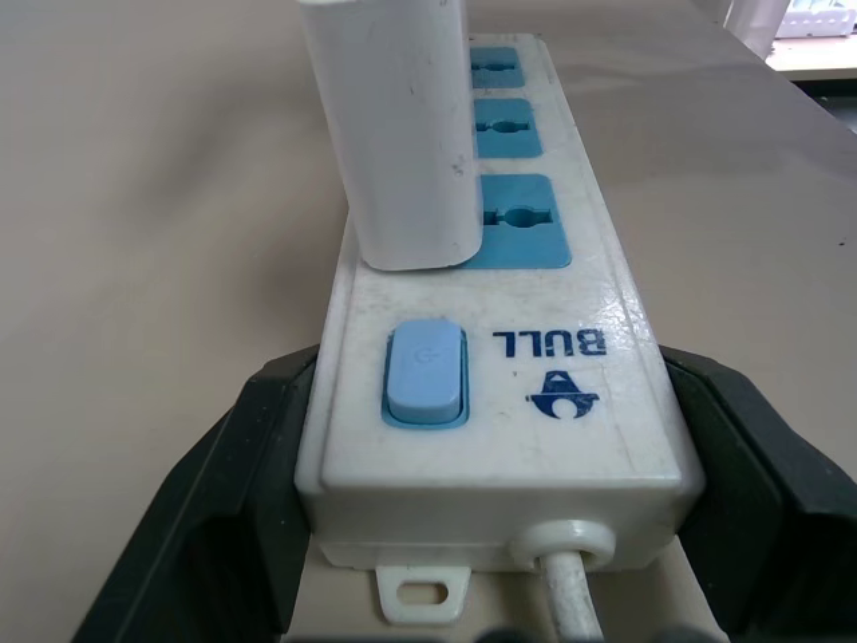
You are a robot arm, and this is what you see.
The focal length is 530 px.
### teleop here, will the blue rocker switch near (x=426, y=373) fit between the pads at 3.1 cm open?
Yes.

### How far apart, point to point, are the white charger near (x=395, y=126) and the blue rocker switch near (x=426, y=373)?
4 cm.

